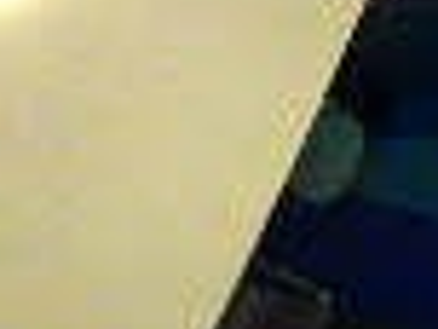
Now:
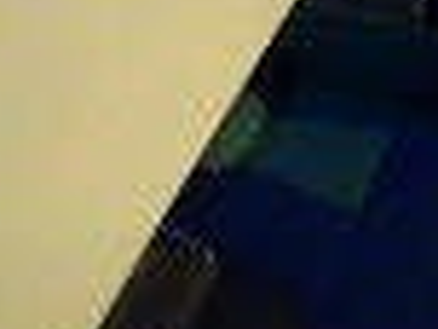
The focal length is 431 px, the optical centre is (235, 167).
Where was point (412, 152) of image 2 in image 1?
out of view
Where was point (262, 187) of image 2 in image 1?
[370, 214]
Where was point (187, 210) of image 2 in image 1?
[290, 246]
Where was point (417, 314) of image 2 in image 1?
out of view
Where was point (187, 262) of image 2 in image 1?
[295, 304]
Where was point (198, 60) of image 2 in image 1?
[270, 62]
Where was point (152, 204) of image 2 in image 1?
[238, 237]
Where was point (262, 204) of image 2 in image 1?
[372, 233]
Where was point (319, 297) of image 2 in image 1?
out of view
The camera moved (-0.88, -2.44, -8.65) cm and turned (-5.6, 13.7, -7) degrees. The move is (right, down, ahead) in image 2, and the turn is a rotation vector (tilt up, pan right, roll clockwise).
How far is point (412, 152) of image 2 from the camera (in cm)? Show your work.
Match in image 1: out of view, so can't triangulate
Estimated depth ≈ 139.6 cm
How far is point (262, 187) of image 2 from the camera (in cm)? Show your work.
Match in image 1: (370, 214)
Lens distortion: small
With the camera's turn undone = (370, 214) rotated by (5.6, -13.7, 7) degrees = (259, 180)
Disparity in y = 180 - 187 = -7 px, too small to triangulate
Estimated depth ≈ 162.2 cm
